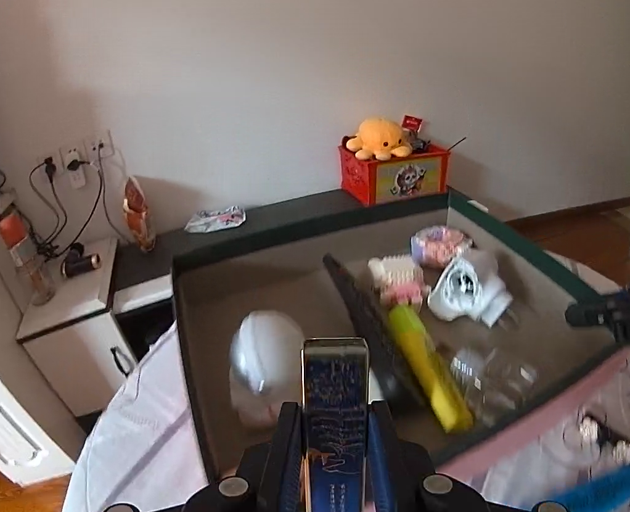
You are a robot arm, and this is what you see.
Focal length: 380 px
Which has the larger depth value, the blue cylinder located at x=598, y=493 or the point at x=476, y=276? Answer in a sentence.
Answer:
Given the blue cylinder located at x=598, y=493 and the point at x=476, y=276, the farther one from the lens is the point at x=476, y=276.
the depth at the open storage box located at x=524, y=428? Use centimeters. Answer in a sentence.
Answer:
The open storage box located at x=524, y=428 is at a depth of 16.4 centimeters.
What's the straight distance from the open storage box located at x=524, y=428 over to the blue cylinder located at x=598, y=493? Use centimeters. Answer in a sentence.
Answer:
From the open storage box located at x=524, y=428 to the blue cylinder located at x=598, y=493 it is 7.0 centimeters.
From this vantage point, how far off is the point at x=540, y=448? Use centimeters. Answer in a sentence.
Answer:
The distance between the lens and the point at x=540, y=448 is 18.3 centimeters.
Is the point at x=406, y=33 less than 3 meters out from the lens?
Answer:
Yes
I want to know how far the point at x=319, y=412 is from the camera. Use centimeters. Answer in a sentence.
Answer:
In camera coordinates, the point at x=319, y=412 has a depth of 10.0 centimeters.
